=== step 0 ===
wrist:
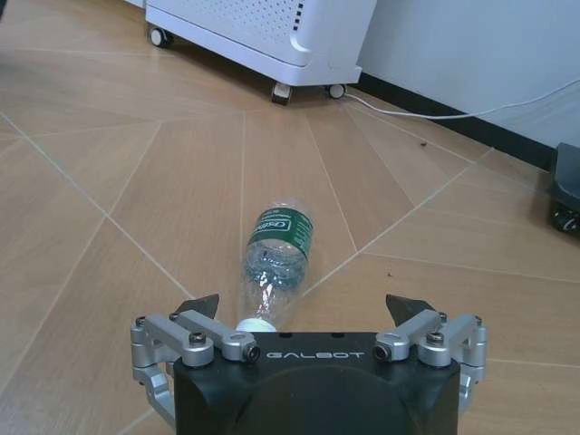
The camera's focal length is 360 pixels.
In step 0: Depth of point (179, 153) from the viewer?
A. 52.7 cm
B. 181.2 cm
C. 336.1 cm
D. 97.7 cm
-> A
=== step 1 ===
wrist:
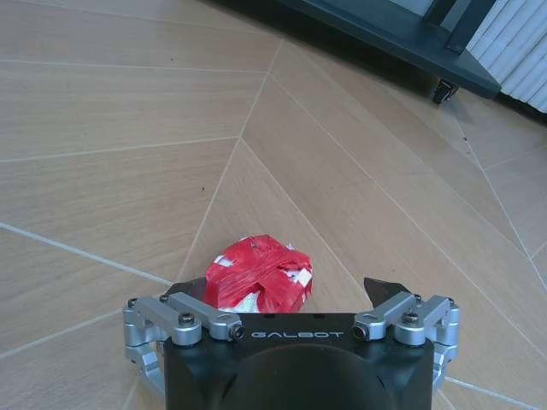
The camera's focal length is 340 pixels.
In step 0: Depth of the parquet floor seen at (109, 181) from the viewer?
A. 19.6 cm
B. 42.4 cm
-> B
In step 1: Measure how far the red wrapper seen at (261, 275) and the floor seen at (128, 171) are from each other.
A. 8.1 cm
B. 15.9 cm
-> B
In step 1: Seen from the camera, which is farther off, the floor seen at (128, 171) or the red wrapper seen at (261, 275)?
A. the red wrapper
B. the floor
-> B
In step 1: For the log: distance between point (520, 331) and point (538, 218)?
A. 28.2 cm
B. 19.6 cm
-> A
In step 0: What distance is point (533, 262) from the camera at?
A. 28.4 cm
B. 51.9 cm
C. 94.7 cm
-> B
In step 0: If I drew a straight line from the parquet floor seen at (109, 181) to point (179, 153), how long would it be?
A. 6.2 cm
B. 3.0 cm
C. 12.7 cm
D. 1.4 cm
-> C
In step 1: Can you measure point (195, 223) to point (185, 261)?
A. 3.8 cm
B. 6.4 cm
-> A
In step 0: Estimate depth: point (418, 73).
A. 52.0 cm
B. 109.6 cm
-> B
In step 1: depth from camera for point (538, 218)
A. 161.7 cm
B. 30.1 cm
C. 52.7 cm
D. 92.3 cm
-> C
